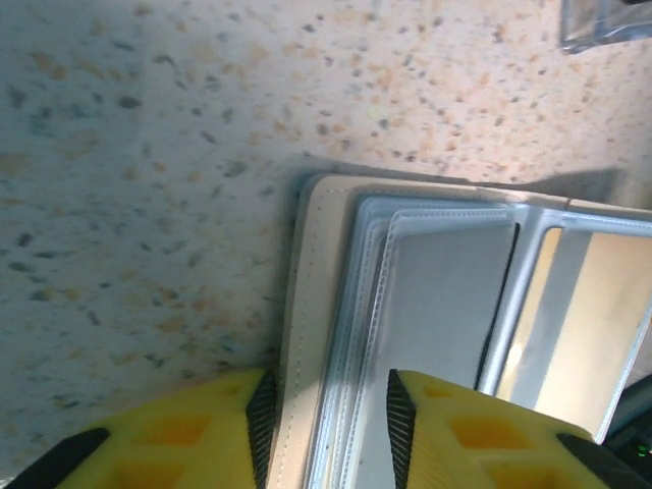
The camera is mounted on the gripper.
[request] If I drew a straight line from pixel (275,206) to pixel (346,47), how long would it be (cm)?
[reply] 4
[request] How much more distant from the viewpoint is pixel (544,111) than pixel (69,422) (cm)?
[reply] 5
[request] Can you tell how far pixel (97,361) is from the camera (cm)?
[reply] 7
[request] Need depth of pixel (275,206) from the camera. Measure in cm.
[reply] 8
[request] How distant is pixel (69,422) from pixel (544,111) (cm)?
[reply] 15
